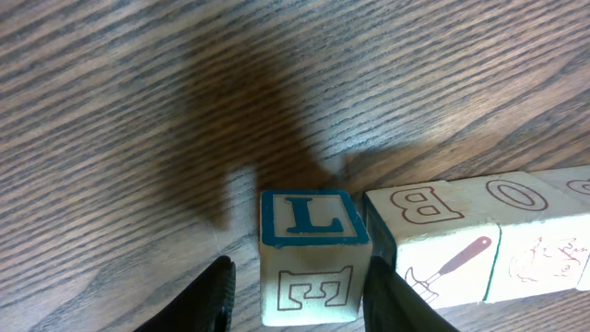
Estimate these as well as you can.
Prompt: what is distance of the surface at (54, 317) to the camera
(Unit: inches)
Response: About 4.5 inches

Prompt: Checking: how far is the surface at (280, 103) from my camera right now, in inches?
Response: About 3.6 inches

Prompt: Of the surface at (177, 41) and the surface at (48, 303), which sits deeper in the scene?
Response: The surface at (48, 303)

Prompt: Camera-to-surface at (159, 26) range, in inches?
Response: About 3.1 inches

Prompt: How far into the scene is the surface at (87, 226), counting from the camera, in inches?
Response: About 4.0 inches

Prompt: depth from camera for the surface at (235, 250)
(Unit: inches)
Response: About 4.4 inches

